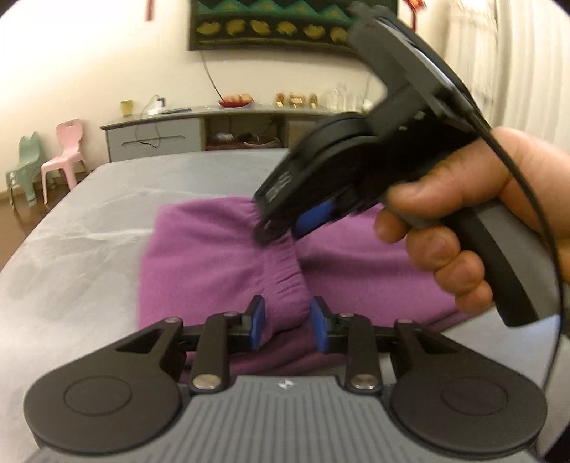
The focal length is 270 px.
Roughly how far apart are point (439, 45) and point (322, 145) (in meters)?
2.426

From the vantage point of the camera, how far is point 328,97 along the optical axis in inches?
63.94

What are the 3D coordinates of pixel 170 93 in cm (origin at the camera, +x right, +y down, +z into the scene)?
(-78.9, -102.4, 148.1)

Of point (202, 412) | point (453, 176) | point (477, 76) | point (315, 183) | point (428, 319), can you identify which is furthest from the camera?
point (477, 76)

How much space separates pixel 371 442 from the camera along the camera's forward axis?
0.042m

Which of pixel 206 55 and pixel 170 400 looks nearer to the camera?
pixel 170 400

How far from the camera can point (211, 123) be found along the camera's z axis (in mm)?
1572

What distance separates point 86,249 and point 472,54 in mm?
2247

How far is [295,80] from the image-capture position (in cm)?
158.7

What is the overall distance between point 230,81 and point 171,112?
1.543 feet

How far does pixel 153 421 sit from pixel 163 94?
6.420 ft

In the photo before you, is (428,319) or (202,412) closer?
(202,412)

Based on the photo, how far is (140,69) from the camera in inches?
52.11

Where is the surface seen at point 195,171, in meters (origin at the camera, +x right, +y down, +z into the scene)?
(-0.169, -0.133, 0.463)

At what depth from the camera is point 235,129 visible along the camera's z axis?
163.3 centimetres

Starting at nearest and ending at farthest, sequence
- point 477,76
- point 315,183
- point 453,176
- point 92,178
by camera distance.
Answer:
1. point 453,176
2. point 315,183
3. point 92,178
4. point 477,76

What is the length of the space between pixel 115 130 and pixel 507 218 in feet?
5.714

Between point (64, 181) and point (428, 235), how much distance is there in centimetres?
238.5

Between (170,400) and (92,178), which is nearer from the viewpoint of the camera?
(170,400)

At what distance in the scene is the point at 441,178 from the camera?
92 millimetres

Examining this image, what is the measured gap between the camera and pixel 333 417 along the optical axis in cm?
5.1

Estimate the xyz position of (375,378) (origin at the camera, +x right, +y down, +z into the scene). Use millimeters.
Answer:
(24, 36, 61)

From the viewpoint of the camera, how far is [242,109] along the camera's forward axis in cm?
145.0
